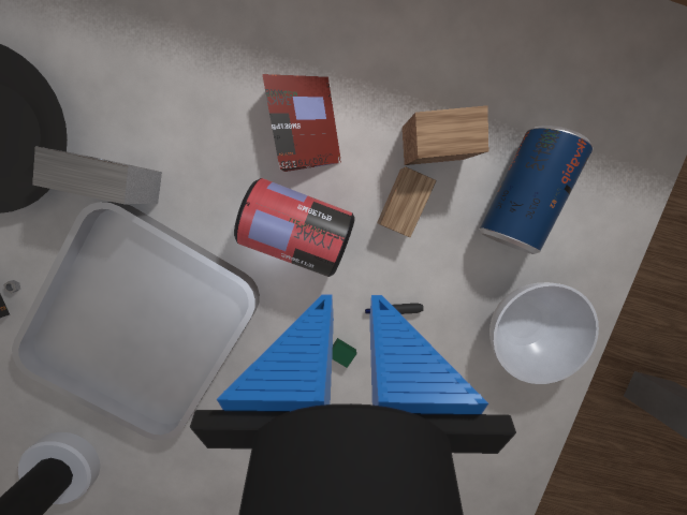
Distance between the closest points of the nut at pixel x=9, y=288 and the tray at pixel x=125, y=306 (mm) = 33
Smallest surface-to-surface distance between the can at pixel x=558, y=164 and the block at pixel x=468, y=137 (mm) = 42
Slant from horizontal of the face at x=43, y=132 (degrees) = 21
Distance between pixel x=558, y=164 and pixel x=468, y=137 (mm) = 94
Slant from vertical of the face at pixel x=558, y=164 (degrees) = 81
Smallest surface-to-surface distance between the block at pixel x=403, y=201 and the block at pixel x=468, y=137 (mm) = 6
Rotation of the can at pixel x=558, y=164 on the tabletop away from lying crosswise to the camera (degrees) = 67
